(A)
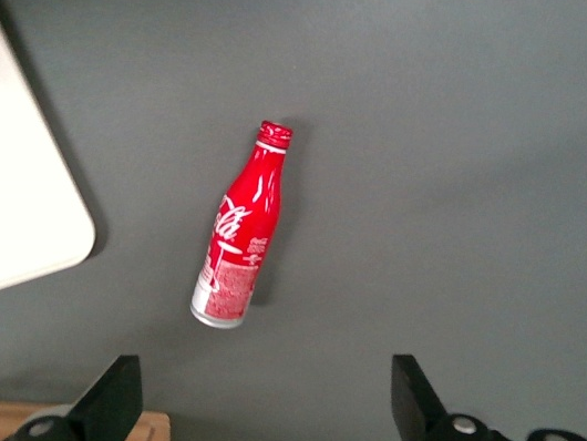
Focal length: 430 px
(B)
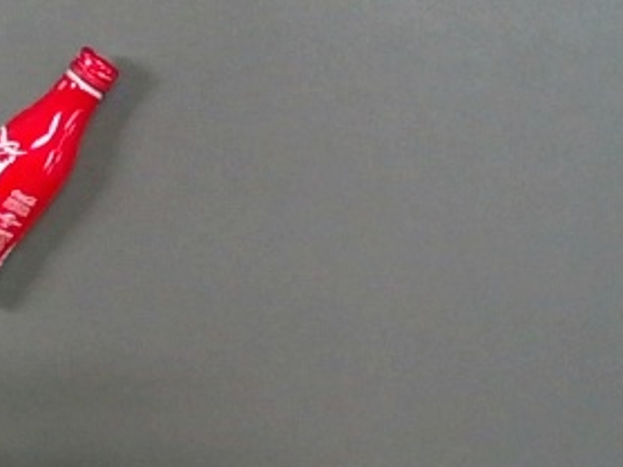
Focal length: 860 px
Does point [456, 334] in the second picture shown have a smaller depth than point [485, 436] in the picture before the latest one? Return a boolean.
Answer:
false
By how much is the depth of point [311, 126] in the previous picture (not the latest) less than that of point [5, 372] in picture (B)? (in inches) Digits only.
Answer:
7.9
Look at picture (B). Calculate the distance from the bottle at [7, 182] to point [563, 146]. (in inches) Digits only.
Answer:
14.2
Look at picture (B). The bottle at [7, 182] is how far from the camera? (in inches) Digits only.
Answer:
20.4
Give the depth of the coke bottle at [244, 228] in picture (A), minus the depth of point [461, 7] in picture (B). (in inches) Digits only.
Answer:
-8.6
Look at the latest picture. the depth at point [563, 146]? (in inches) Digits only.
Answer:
23.1
